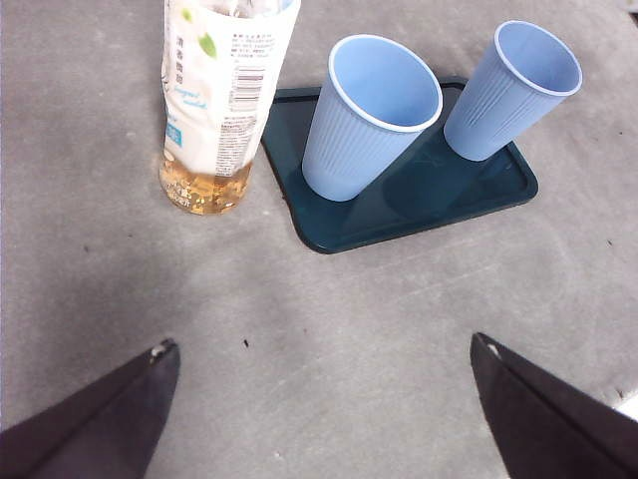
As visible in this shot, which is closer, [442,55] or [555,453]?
[555,453]

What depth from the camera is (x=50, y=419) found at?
0.269 feet

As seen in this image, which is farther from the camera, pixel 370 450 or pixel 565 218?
pixel 565 218

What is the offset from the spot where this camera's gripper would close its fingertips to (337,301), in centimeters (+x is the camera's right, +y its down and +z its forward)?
(0.7, 1.9, 23.6)

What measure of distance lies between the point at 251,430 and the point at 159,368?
211 millimetres

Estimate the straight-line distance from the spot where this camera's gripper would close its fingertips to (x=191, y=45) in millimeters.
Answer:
171

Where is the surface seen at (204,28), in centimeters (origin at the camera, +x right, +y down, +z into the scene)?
(-5.6, -9.7, 20.9)

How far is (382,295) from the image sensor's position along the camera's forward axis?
374 mm

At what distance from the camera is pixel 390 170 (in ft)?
1.418

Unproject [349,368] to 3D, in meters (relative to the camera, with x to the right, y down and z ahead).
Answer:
(0.017, 0.095, 0.337)

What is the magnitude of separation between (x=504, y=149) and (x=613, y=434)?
18.39 inches

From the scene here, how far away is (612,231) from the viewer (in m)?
0.500

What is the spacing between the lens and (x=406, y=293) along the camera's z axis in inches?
15.03

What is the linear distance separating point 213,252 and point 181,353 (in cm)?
7.9

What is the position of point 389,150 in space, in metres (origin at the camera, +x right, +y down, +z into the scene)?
(0.043, -0.063, 0.314)

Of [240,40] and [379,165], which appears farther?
[379,165]

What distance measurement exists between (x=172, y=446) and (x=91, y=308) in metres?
0.104

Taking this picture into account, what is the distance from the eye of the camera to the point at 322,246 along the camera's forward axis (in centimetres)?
36.9

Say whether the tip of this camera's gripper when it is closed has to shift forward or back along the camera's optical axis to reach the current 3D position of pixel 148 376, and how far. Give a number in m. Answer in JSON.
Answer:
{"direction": "back", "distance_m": 0.020}

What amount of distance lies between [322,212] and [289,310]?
0.092 m

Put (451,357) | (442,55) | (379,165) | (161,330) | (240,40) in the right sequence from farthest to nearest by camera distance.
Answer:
(442,55)
(451,357)
(379,165)
(161,330)
(240,40)

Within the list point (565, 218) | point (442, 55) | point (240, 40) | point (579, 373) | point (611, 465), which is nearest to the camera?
point (611, 465)

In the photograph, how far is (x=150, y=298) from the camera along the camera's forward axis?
31.6cm

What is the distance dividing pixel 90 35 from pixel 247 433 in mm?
362

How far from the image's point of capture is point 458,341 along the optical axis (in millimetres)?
376

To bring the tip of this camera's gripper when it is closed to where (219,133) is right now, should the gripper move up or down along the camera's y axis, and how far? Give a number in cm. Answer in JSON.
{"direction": "up", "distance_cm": 9.4}

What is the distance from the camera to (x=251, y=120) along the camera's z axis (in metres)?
0.269
